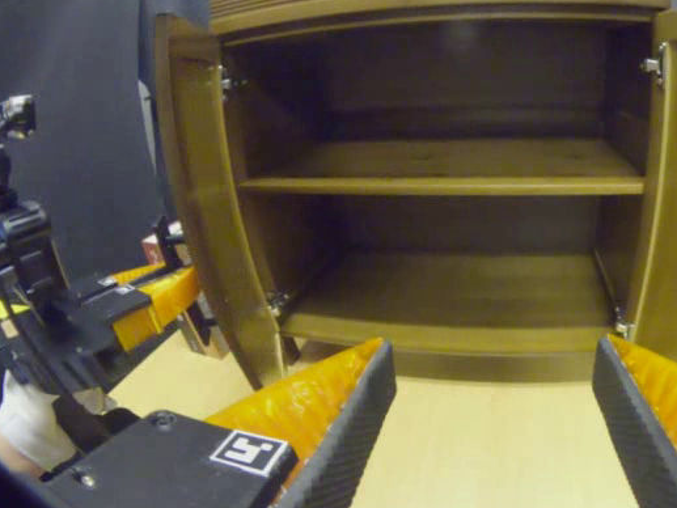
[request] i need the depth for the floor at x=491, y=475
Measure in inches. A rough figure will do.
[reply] 18 in
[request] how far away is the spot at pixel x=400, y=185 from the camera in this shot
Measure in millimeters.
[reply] 503 mm
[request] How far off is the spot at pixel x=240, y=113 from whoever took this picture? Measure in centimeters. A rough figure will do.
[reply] 58 cm
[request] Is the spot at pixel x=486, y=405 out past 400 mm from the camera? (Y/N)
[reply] Y
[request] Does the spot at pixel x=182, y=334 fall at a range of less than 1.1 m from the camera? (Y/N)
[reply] Y
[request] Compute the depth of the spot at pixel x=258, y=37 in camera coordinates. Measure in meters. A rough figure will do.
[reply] 0.47 m
